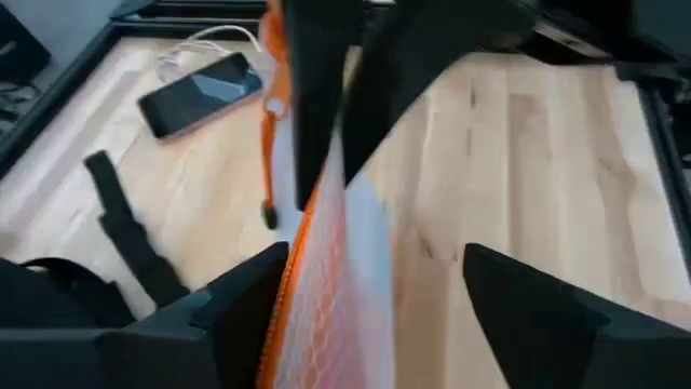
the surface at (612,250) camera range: 12.0 inches
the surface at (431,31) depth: 3.5 inches
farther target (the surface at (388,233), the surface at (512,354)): The surface at (388,233)
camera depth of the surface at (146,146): 16.8 inches
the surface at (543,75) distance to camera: 16.7 inches
